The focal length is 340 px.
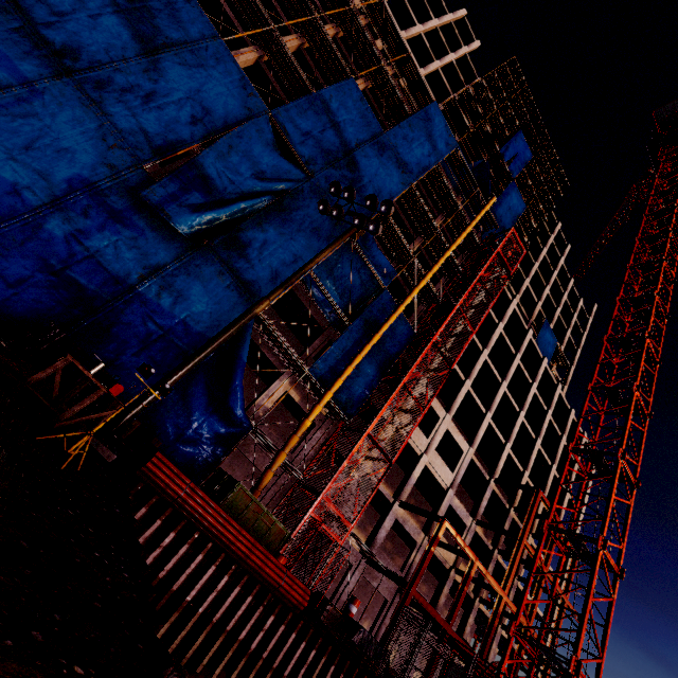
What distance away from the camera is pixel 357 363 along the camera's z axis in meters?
19.8

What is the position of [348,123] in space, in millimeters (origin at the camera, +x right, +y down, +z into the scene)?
(586, -14020, 22047)

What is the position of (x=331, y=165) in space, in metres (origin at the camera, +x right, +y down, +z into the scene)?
(-0.49, -10.63, 20.81)

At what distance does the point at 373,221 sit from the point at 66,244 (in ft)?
38.4

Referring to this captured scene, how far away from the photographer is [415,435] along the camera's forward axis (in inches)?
981

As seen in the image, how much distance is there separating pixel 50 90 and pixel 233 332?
1293 cm

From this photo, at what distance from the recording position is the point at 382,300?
22.0 m

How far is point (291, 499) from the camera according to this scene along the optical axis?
59.0ft

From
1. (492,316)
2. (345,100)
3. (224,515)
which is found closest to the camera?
(224,515)

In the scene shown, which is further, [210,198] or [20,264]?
[210,198]

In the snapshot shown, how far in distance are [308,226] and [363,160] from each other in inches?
278

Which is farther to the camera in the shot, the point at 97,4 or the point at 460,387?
the point at 460,387

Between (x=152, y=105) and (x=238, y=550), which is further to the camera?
(x=152, y=105)

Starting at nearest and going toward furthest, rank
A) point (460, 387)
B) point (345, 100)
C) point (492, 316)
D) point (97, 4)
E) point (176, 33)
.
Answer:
point (97, 4) → point (176, 33) → point (345, 100) → point (460, 387) → point (492, 316)

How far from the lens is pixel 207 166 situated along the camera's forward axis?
16.1m

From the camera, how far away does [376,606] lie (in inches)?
1024

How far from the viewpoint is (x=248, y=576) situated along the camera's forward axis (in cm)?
952

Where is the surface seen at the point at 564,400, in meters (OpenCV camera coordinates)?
(26.17, 7.20, 39.41)

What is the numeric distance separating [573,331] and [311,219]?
2095 inches

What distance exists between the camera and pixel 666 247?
28.8m

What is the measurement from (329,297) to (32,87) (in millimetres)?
14903

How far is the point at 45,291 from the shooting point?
1245 cm

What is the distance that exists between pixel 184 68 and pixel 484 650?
36068mm
